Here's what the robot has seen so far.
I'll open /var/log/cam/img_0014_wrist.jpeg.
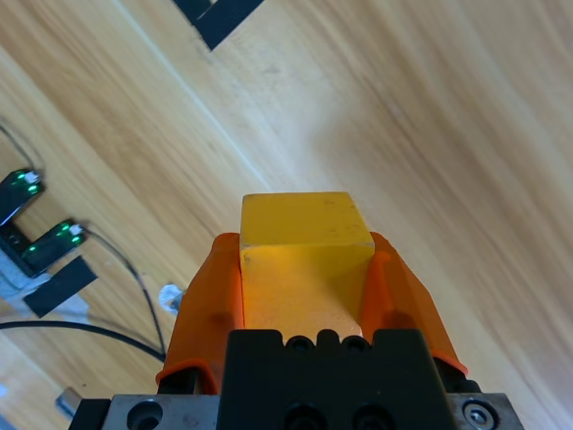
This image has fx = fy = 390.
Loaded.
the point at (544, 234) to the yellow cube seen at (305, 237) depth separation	13.6 centimeters.
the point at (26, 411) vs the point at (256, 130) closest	The point at (256, 130).
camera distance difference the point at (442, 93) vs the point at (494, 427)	16.9 centimeters.
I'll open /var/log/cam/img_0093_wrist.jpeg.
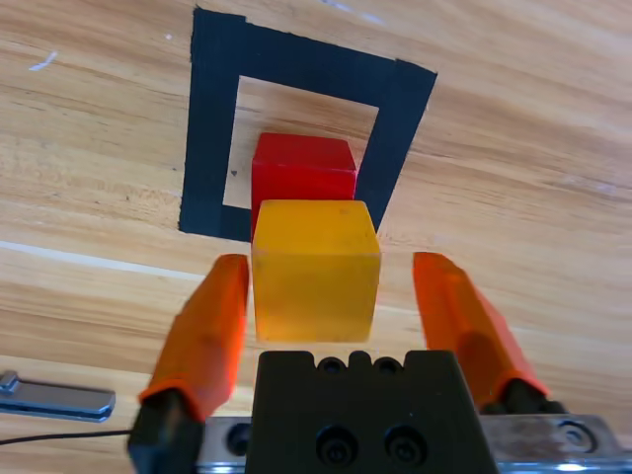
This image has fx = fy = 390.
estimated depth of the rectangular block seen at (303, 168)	14.2 centimeters.
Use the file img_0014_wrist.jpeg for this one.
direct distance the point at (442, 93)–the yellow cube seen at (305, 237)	17.1 centimeters.
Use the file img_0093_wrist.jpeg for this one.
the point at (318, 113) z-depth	17.3 centimeters.
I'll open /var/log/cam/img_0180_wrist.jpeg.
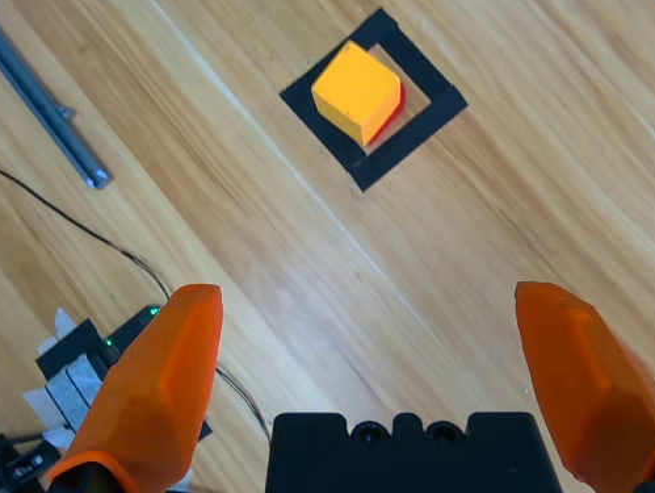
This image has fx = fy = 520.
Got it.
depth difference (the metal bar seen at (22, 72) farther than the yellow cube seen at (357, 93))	8.9 centimeters.
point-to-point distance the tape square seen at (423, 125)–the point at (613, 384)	31.4 centimeters.
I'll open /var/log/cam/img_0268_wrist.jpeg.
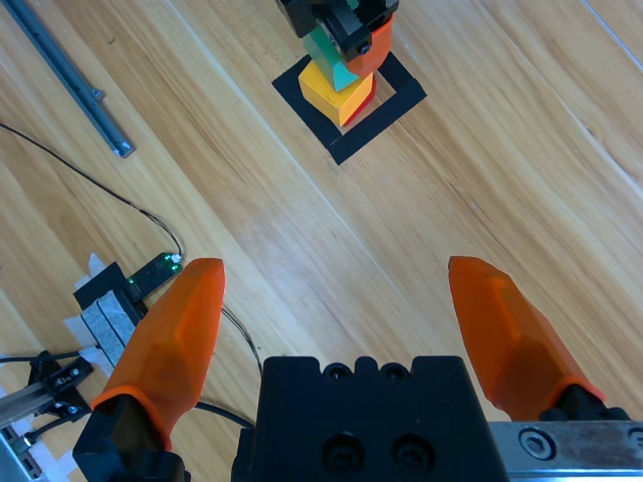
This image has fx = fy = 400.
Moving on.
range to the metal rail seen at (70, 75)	37.4 centimeters.
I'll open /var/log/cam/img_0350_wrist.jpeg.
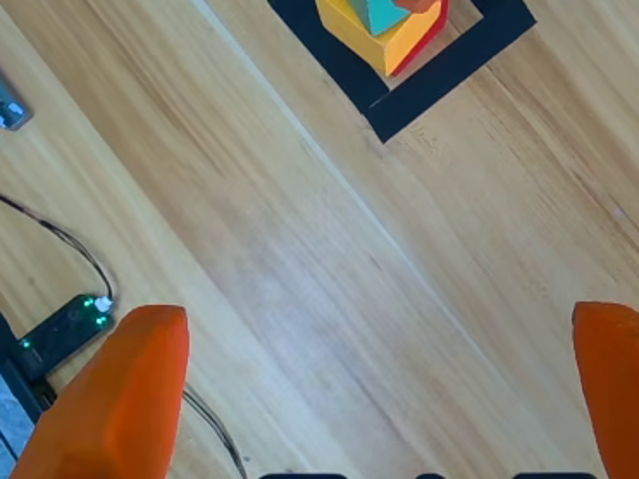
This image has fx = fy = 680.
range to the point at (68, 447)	9.4 centimeters.
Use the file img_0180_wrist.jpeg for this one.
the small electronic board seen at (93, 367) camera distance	38.5 centimeters.
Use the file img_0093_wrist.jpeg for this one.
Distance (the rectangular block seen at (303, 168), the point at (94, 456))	31.6 centimeters.
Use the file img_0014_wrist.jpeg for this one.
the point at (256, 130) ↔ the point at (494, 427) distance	22.8 centimeters.
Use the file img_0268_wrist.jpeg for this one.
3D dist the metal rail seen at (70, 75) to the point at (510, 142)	41.7 centimeters.
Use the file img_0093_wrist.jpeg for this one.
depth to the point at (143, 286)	22.1 centimeters.
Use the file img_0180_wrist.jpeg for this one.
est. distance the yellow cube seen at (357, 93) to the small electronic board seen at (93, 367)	27.4 centimeters.
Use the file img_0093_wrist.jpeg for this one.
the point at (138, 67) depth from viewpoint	16.0 centimeters.
